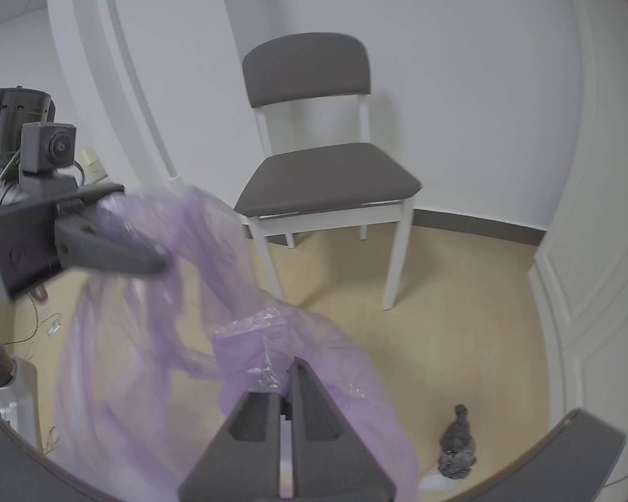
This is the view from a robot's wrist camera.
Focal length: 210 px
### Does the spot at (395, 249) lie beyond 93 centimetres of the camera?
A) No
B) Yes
A

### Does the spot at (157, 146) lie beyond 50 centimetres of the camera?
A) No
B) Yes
B

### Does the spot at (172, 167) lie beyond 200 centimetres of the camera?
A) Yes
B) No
B

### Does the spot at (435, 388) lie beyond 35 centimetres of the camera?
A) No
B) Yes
B

